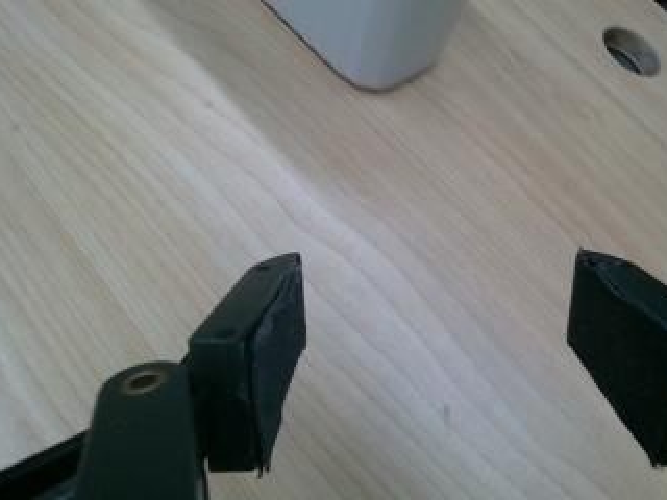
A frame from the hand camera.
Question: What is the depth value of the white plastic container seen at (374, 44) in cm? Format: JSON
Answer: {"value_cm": 20.4}

